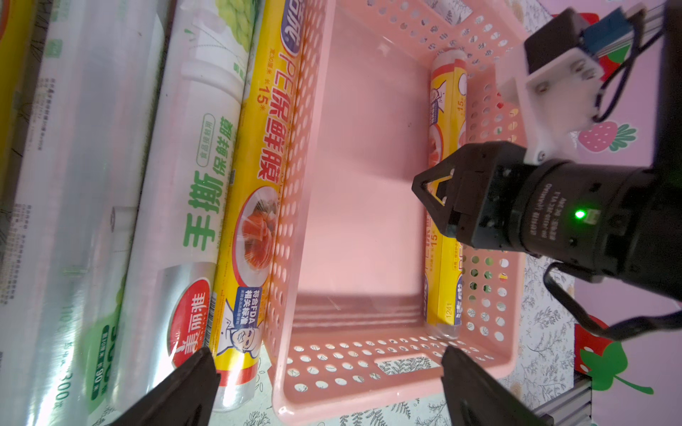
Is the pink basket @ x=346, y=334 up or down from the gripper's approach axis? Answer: down
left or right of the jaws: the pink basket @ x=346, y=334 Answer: right
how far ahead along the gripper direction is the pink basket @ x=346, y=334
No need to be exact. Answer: 10 centimeters
